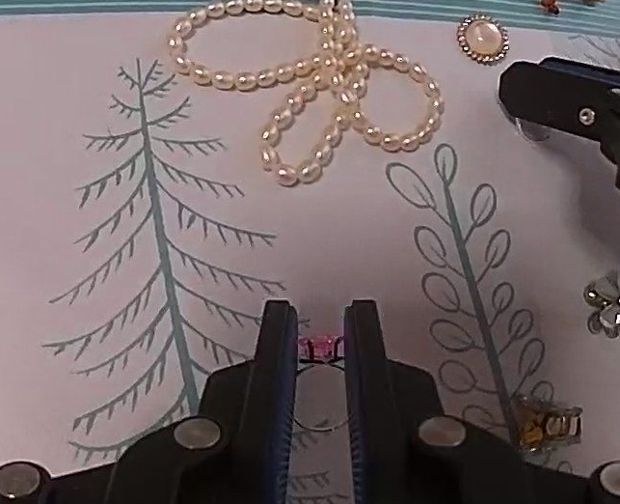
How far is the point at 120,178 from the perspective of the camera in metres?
0.145

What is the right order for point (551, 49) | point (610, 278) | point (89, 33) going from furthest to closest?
point (551, 49)
point (610, 278)
point (89, 33)

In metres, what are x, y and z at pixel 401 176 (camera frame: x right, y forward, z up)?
(0.027, 0.172, 0.022)

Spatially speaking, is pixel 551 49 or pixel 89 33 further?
pixel 551 49

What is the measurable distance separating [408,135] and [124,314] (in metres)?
0.096

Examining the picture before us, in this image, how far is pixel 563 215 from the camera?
189 mm

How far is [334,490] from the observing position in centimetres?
13.9

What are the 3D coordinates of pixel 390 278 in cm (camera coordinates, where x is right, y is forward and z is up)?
(2.2, 16.1, -0.7)

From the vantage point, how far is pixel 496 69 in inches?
7.85

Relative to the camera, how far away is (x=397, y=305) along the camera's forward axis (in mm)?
159

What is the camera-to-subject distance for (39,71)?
0.474 ft

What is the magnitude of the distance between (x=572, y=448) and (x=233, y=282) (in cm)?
11.4

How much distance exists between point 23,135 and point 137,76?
0.036m

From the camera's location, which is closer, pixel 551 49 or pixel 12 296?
pixel 12 296

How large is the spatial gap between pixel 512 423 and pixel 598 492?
9.5cm

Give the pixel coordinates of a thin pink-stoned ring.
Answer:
(319,348)

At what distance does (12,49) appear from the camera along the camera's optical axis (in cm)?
14.3

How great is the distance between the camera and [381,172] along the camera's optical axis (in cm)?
17.0
